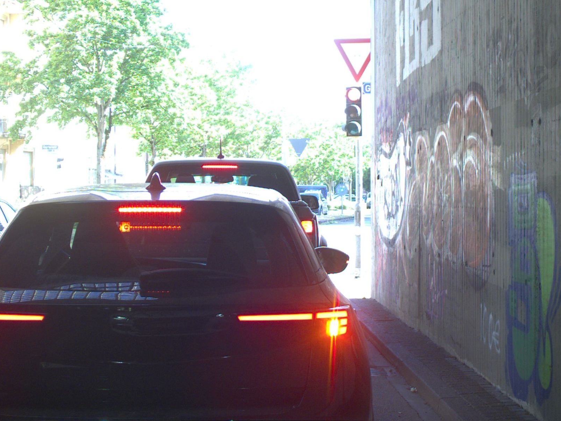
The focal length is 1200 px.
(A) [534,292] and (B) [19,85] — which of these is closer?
(A) [534,292]

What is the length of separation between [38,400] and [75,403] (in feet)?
0.44

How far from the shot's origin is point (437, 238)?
1144cm

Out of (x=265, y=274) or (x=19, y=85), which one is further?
(x=19, y=85)

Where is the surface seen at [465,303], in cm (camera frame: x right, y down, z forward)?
(154, 77, 1004)

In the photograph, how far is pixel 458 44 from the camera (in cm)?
1035

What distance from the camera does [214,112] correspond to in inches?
2999

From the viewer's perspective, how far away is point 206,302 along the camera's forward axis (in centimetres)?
437

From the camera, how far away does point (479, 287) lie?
9.39 meters

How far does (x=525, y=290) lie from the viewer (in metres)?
7.93

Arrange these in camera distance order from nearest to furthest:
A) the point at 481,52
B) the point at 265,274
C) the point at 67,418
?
the point at 67,418 → the point at 265,274 → the point at 481,52

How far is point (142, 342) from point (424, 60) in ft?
27.6

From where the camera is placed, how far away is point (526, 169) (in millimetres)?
7870

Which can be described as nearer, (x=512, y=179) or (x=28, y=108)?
(x=512, y=179)

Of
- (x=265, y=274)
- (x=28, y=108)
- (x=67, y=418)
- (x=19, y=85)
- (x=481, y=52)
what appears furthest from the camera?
(x=28, y=108)

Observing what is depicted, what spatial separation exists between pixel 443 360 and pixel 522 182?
2.66 meters

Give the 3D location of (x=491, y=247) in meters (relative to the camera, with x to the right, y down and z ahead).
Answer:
(1.57, 0.28, 9.01)

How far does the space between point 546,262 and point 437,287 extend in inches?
162

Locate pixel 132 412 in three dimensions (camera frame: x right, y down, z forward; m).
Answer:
(-0.53, 0.72, 4.31)

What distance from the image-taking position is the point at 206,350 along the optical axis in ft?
14.2

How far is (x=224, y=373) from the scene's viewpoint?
435cm

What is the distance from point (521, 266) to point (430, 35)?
4.23 m

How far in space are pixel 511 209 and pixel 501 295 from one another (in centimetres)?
68
